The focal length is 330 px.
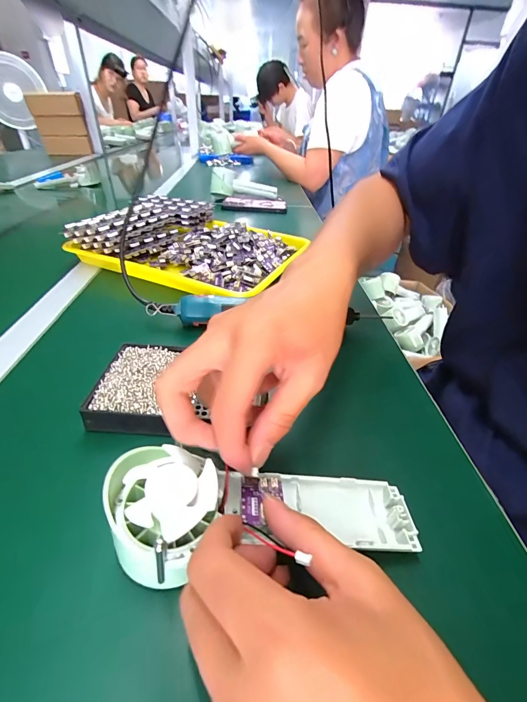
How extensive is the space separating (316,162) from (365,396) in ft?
3.253

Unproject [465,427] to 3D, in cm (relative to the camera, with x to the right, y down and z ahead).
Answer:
(21.6, 8.1, 35.3)

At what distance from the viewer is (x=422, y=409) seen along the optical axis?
29.9 cm

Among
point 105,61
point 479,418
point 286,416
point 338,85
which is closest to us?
point 286,416

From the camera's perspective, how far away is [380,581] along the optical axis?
140mm

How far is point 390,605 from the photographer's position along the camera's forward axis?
13.1cm

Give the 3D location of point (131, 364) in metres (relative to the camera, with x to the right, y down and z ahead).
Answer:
(-0.117, 0.012, 0.294)

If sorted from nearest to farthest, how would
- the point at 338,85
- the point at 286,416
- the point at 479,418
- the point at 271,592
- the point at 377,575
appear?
1. the point at 271,592
2. the point at 377,575
3. the point at 286,416
4. the point at 479,418
5. the point at 338,85

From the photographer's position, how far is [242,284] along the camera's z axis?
440 millimetres

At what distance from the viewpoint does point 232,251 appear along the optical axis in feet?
1.619

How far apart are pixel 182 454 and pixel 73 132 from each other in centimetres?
169.7

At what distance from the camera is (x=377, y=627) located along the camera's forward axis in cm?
11.8

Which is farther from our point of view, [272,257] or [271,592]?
[272,257]

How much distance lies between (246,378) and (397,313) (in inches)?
34.74

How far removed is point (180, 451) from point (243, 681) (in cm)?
10.8

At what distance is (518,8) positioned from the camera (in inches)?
48.15

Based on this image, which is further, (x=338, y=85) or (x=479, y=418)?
(x=338, y=85)

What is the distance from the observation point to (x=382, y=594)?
136 mm

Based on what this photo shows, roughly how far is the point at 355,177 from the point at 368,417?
1.052 meters

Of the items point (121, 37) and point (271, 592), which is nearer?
point (271, 592)

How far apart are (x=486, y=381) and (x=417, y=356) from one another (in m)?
0.560

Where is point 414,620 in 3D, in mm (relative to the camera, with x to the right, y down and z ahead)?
(59, 106, 130)

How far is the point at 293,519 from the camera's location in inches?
6.58
